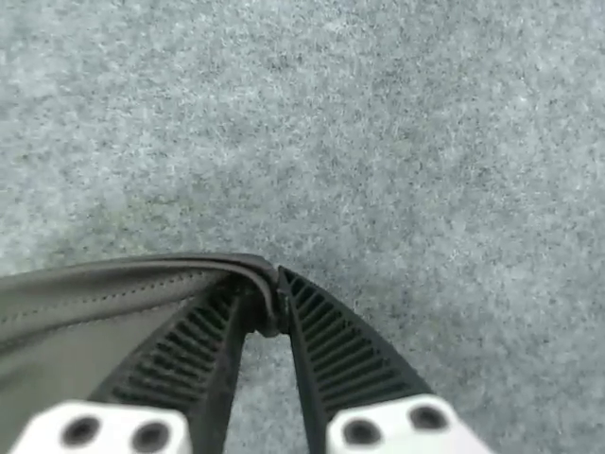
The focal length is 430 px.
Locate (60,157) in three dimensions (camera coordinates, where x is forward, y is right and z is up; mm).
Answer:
(147, -81, 21)

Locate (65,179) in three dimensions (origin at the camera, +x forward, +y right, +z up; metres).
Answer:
(0.147, -0.079, 0.014)

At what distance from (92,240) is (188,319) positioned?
2.33 inches

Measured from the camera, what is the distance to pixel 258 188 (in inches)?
6.02

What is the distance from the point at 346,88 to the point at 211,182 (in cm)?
6.1

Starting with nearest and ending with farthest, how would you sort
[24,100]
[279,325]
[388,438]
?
[388,438] → [279,325] → [24,100]

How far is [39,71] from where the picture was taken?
0.149m

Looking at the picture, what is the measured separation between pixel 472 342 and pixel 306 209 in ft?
0.250

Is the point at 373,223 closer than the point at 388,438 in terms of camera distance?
No

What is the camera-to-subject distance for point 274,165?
155 millimetres

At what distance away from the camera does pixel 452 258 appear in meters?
0.157

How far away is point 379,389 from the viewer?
85 millimetres

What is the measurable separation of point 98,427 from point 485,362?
0.130 metres

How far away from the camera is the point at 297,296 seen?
120 millimetres

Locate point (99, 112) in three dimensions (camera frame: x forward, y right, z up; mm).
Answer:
(150, -69, 38)

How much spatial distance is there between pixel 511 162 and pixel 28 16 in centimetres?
18.3

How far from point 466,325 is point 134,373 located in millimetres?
115

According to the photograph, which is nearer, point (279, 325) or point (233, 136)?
point (279, 325)

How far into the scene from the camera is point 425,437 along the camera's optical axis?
72 mm

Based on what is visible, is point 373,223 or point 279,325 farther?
point 373,223

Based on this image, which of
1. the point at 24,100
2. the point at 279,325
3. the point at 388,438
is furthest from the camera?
the point at 24,100

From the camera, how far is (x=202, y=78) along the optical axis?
15.5 centimetres

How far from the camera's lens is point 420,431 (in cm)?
7.4
